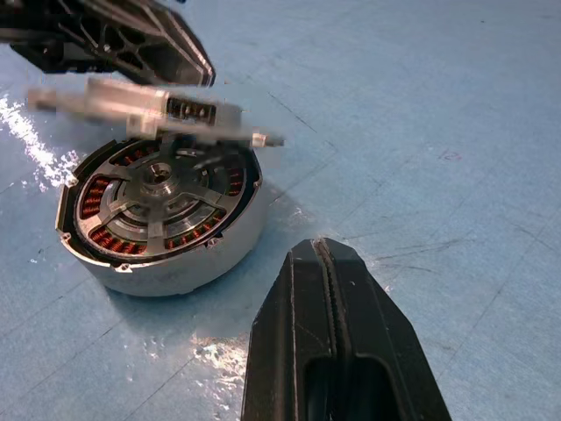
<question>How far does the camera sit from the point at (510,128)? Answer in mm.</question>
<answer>~222 millimetres</answer>
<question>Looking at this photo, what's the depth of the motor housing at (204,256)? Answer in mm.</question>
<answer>~140 millimetres</answer>
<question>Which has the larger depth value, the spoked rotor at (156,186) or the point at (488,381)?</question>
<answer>the spoked rotor at (156,186)</answer>
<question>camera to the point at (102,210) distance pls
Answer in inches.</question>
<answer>~6.3 inches</answer>
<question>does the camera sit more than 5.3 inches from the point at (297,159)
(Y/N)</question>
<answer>Y</answer>
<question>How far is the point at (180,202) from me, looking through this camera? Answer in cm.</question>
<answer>~15.7 centimetres</answer>
